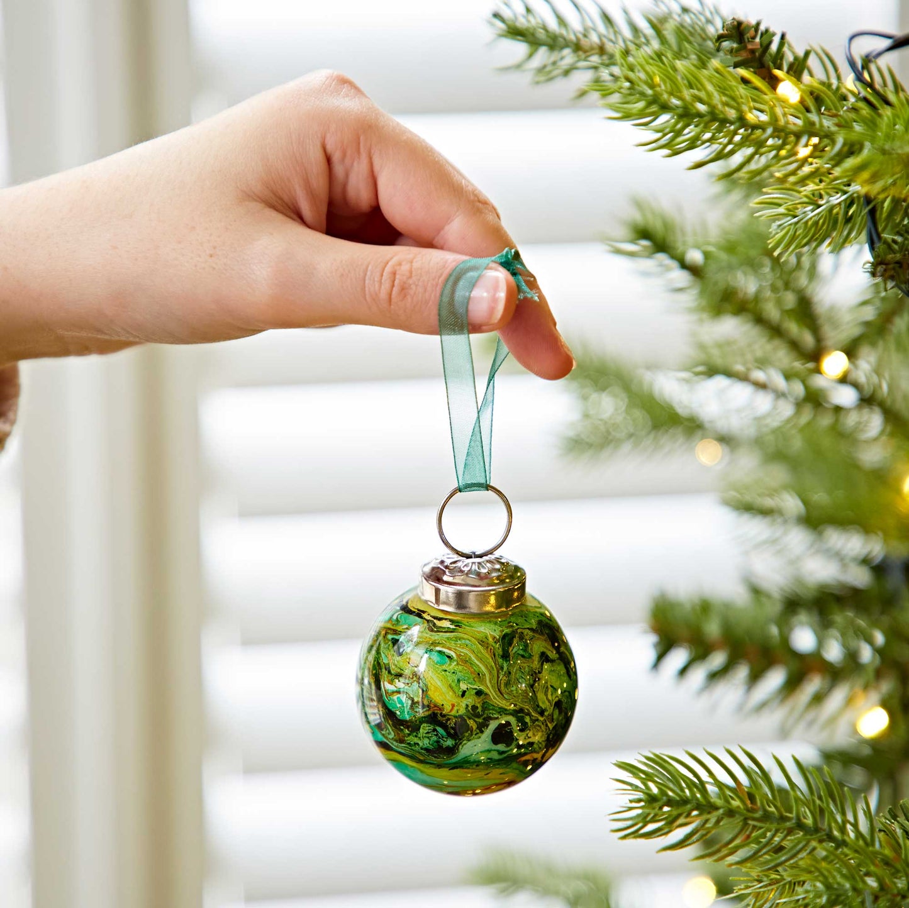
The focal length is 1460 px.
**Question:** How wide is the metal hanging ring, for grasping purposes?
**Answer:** 18 mm.

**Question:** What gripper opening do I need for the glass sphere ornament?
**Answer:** 50 mm.

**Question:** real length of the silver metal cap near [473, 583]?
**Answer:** 25 mm.

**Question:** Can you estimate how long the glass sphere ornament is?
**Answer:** 71 mm.

